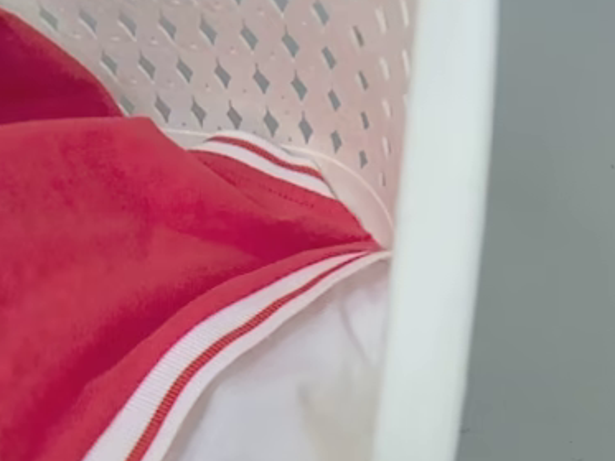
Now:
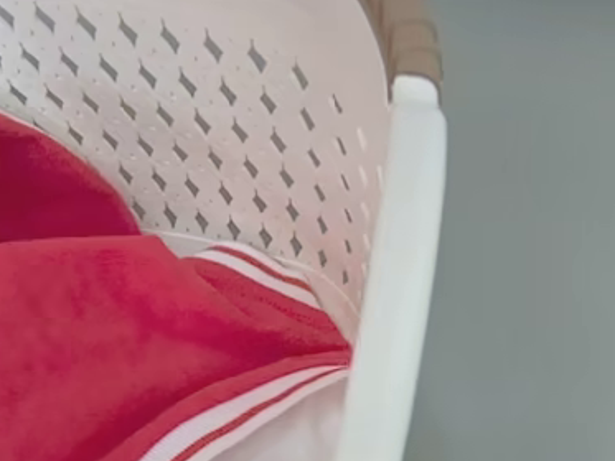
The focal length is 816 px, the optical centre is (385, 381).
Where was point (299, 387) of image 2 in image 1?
[322, 278]
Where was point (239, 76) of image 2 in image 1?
out of view
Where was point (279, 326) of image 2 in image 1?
[293, 216]
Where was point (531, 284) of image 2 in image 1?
[573, 154]
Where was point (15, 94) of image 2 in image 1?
out of view
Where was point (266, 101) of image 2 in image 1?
out of view
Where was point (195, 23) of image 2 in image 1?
out of view
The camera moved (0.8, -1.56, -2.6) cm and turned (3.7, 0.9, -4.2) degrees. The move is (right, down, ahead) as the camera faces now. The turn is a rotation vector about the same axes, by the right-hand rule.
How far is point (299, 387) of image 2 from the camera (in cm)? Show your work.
Match in image 1: (322, 278)
Lens distortion: small
Without the rotation = (322, 278) rotated by (-3.7, -0.9, 4.2) degrees = (315, 326)
Shift in y = 326 − 387 = -61 px
Pixels from centre = 326 − 381 = -55 px
Depth = (focal length × move down − pixels from centre × move ahead) / shift = (816 × (-1.56) − (-55) × (-2.6)) / (-61) = (-1272.96 − 143) / (-61) = -1415.96 / (-61) = 23.2 cm
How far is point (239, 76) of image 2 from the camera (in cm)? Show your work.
Match in image 1: out of view, so can't triangulate
Depth ≈ 21.2 cm
